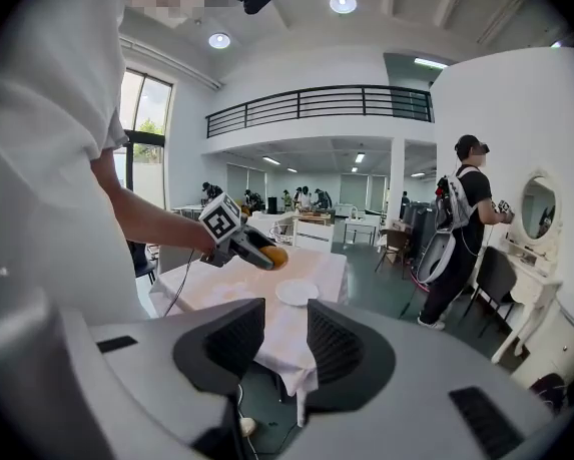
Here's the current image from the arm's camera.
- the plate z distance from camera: 0.52 m
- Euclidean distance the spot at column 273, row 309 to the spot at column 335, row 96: 4.22 m
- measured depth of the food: 0.36 m
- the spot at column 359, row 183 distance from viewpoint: 5.61 m
